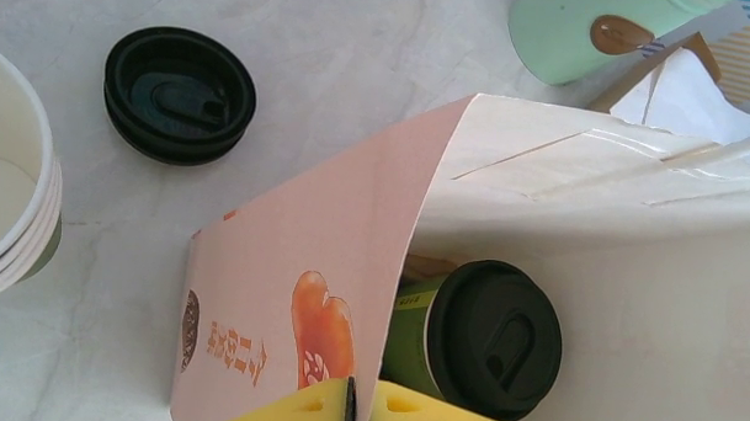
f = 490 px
Query: With a barrier placed midway between the black lid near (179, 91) and the paper cup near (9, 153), which side of it in the image, left or right, would the arm reach to grab the paper cup? Answer in JSON.
Result: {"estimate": "left"}
Query: Drag the paper cup horizontally toward the nearest side edge of the frame. Which of its sides is at the back, left or right? Answer in JSON.
Result: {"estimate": "right"}
Query: If the camera pans left, will the black lid drift toward the middle of the frame? Answer in JSON.
Result: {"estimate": "yes"}
